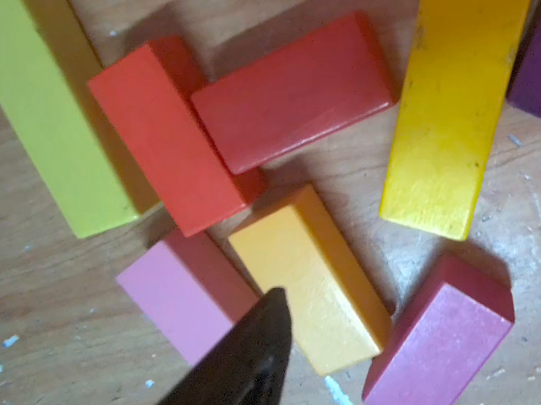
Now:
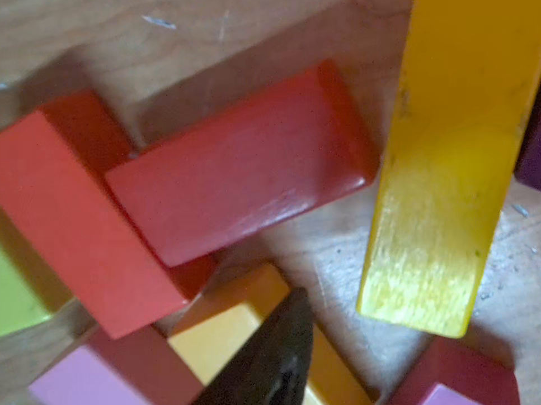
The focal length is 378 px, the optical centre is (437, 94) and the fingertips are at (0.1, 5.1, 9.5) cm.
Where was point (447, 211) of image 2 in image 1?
[452, 127]
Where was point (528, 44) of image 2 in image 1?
out of view
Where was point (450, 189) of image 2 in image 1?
[455, 108]
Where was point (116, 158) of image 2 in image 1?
[196, 87]
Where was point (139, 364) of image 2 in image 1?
[203, 264]
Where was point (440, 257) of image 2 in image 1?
[446, 167]
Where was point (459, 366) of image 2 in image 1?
[462, 274]
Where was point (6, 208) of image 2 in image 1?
[114, 122]
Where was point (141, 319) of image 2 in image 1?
[209, 219]
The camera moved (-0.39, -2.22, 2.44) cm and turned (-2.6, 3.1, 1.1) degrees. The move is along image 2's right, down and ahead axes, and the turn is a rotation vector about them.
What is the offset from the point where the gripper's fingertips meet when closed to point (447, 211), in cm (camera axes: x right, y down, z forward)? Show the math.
Match in image 1: (452, 127)
Lens distortion: small
With the camera's turn undone = (452, 127) rotated by (2.6, -3.1, -1.1) degrees = (432, 110)
Shift in y = 110 - 211 = -101 px
Pixels from centre = 110 - 94 = 16 px
Depth = (focal length * move down - pixels from centre * move ahead) / shift = (378 * (-2.22) - 16 * 2.44) / (-101) = (-839.16 - 39.04) / (-101) = -878.2 / (-101) = 8.7 cm
Right of the camera ≈ 0.2 cm
Down from the camera ≈ 2.5 cm
Offset = (right, down, depth) - fingertips = (0.2, 2.5, 8.7) - (0.1, 5.1, 9.5) = (0.1, -2.6, -0.8) cm
Between the fingers? no
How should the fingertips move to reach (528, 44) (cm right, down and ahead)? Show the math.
Match in image 1: out of view, so can't triangulate
Estimated depth ≈ 7.7 cm
Right of the camera = (x - centre x) * depth / focal length = (528 - 437) * 7.7 / 378 = 1.9 cm
Down from the camera = (y - centre y) * depth / focal length = (44 - 94) * 7.7 / 378 = -1.0 cm
Offset = (right, down, depth) - fingertips = (1.9, -1.0, 7.7) - (0.1, 5.1, 9.5) = (1.8, -6.1, -1.8) cm
Between the fingers? no
